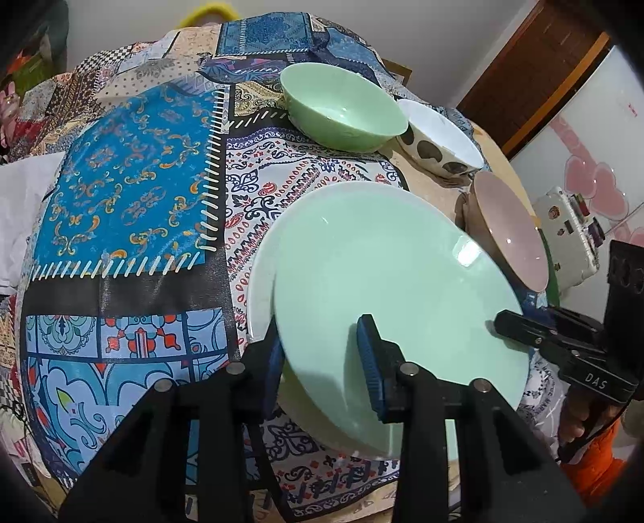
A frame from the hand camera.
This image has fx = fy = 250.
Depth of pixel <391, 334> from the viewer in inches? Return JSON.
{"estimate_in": 5}

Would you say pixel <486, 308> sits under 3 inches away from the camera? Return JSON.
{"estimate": false}

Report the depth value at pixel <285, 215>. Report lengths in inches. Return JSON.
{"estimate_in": 6}

